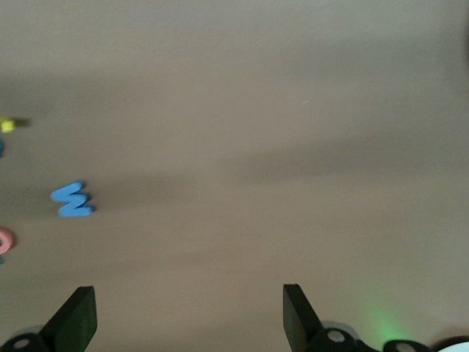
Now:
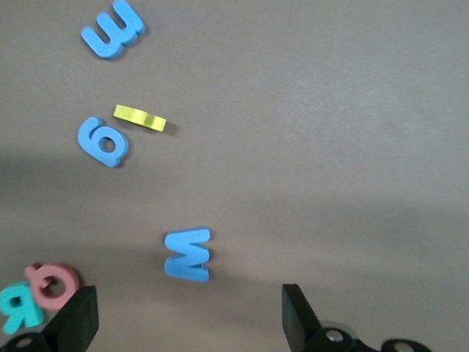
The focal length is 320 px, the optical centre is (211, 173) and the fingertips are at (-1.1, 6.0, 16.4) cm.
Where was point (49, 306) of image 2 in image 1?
out of view
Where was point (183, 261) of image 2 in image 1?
[69, 206]
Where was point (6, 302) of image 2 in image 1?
out of view
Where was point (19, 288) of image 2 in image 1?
out of view
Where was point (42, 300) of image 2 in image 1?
out of view
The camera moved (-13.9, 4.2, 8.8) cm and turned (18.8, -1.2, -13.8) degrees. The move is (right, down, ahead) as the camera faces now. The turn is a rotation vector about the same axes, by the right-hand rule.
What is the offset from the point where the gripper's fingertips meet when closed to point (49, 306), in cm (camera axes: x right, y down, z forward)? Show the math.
Same point in image 1: out of view, so can't triangulate
Estimated depth ≈ 22.5 cm
Right of the camera = (x - centre x) * depth / focal length = (49 - 211) * 22.5 / 320 = -11.4 cm
Down from the camera = (y - centre y) * depth / focal length = (306 - 173) * 22.5 / 320 = 9.4 cm
Offset = (right, down, depth) - fingertips = (-11.4, 9.4, 22.5) - (-1.1, 6.0, 16.4) = (-10.3, 3.4, 6.1) cm
Between the fingers? no
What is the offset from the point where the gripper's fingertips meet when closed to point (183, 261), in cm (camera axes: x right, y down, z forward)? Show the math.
Same point in image 1: (69, 206)
Lens distortion: small
With the camera's turn undone = (69, 206) rotated by (-18.8, 1.2, 13.8) degrees = (50, 280)
Shift in x = 50 - 183 = -133 px
Pixels from centre = 50 - 211 = -161 px
Depth = (focal length * move right - pixels from centre * move ahead) / shift = (320 * (-13.9) - (-161) * 8.8) / (-133) = (-4448 - (-1416.8)) / (-133) = -3031.2 / (-133) = 22.8 cm
Right of the camera = (x - centre x) * depth / focal length = (183 - 211) * 22.8 / 320 = -2.0 cm
Down from the camera = (y - centre y) * depth / focal length = (261 - 173) * 22.8 / 320 = 6.3 cm
Offset = (right, down, depth) - fingertips = (-2.0, 6.3, 22.8) - (-1.1, 6.0, 16.4) = (-0.9, 0.3, 6.4) cm
Between the fingers? no
